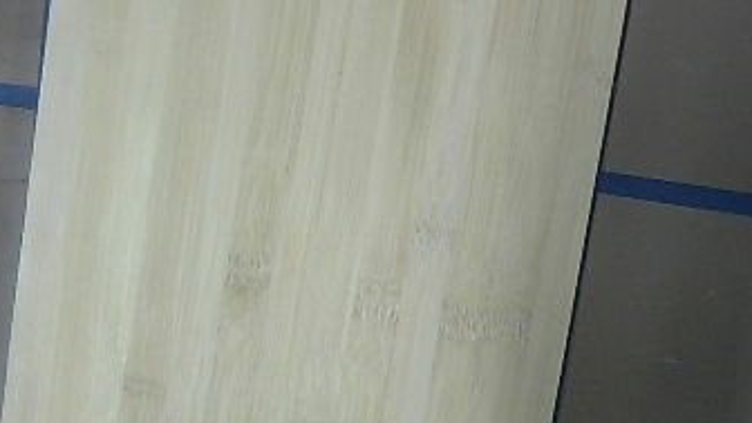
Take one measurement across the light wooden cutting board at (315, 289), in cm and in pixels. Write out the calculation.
True span ≈ 24.4 cm
Endpoints: (23, 243), (567, 330)
Span in pixels = √((567 - 23)² + (330 - 243)²) = 551 px
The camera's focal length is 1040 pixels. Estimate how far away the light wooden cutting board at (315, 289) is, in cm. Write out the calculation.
Depth = focal length · true span / span in pixels = 1040 · 24.4 / 551 = 46.1 cm
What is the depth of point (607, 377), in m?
0.463
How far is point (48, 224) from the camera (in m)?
0.460
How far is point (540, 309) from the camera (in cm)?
45.4
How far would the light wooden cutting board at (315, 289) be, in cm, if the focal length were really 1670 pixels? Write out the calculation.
Depth = focal length · true span / span in pixels = 1670 · 24.4 / 551 = 74.0 cm
